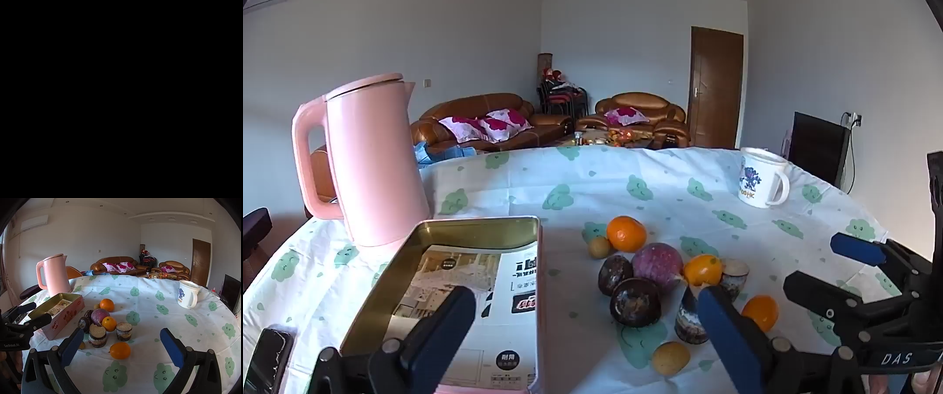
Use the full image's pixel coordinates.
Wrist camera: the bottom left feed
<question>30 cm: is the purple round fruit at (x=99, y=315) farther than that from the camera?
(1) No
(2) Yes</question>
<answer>1</answer>
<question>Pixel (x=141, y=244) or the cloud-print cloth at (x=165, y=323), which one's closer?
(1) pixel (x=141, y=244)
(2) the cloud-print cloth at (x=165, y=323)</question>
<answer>2</answer>
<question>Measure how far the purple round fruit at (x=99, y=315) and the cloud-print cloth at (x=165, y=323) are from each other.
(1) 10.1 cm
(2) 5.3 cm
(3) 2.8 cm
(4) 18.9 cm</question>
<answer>4</answer>
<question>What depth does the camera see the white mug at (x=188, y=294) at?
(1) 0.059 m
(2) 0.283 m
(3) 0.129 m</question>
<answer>2</answer>
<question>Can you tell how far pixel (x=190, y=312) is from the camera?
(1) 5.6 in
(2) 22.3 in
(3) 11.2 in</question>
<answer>3</answer>
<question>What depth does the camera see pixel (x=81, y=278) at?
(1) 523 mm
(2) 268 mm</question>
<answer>1</answer>
